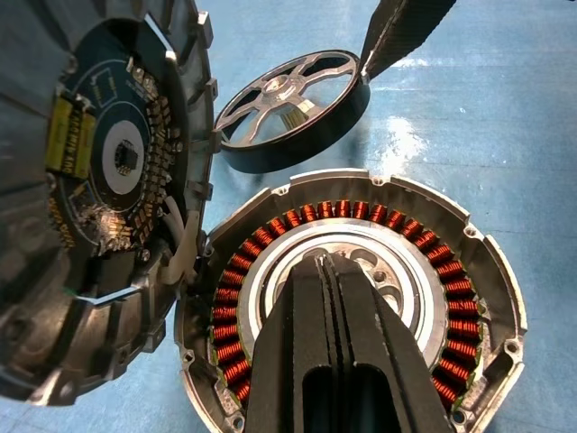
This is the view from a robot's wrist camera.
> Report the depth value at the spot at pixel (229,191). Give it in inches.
Approx. 7.0 in.
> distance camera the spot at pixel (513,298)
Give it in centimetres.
Approx. 8.9 cm.
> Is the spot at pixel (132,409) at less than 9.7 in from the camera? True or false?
True.
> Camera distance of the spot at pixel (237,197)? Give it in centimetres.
Approx. 17.5 cm.
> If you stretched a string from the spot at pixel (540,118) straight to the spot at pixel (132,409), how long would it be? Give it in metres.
Approx. 0.215 m.
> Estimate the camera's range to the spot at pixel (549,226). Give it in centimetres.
Approx. 13.5 cm.
